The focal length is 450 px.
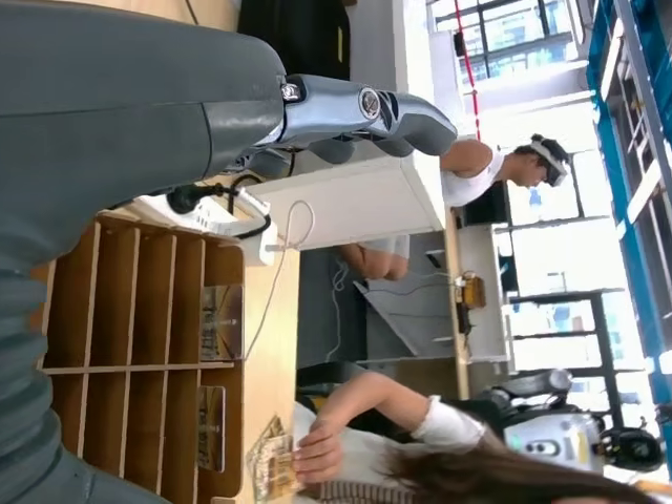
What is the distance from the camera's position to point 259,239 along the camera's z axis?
0.50 m

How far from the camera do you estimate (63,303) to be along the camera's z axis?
0.30m

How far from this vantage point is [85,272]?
0.983 feet

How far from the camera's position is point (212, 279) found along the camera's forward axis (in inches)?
14.65

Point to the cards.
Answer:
[272,474]
